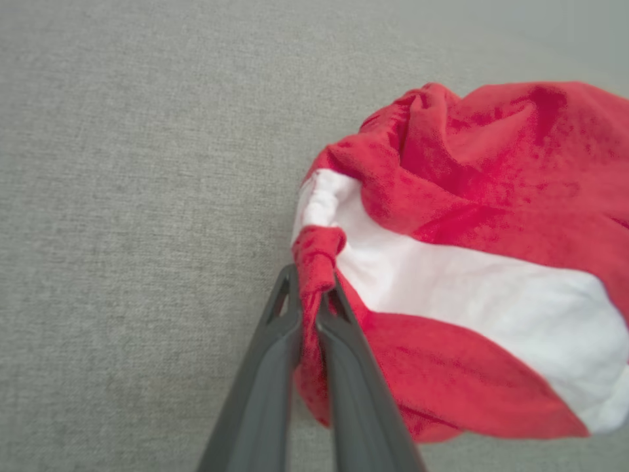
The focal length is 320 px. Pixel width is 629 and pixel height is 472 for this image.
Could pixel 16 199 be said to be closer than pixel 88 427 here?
No

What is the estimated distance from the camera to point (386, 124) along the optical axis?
0.145 m

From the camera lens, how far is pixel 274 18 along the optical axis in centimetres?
24.3

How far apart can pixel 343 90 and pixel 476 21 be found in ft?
0.932

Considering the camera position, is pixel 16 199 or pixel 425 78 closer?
pixel 16 199

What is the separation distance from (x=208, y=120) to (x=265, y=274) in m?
0.091

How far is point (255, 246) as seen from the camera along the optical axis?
14.8cm

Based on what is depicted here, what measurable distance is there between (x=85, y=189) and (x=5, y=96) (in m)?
0.070

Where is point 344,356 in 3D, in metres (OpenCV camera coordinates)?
(0.007, 0.027, 0.071)

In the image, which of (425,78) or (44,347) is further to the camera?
(425,78)

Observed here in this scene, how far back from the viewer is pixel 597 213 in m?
0.119

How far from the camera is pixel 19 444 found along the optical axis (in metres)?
0.099

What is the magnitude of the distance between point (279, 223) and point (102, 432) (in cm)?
10.6

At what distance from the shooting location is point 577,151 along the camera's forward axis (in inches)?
5.31

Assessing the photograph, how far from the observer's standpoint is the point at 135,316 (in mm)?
124

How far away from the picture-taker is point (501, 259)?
0.392 feet

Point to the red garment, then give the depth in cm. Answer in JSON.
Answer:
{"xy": [519, 216], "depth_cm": 12.7}

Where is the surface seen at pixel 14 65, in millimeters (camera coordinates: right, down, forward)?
(-156, -89, 162)
